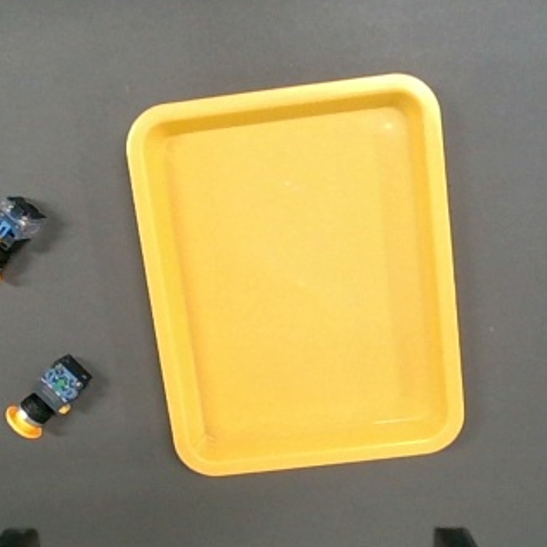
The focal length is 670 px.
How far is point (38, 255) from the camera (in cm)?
62.0
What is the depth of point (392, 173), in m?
0.590
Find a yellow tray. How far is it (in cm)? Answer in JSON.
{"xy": [291, 205], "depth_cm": 59.8}
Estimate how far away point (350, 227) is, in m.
0.600
